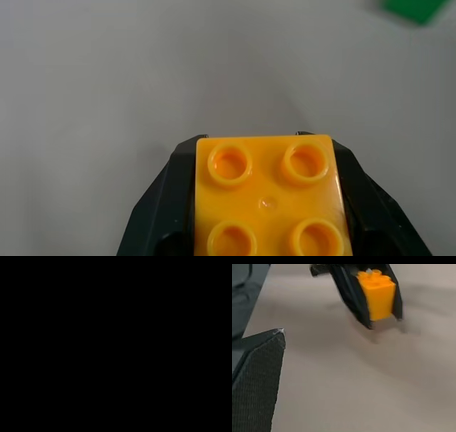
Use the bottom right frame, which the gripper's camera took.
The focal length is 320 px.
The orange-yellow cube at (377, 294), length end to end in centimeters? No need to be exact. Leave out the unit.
5

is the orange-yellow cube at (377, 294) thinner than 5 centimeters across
yes

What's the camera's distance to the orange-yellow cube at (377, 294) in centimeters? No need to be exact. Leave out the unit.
30

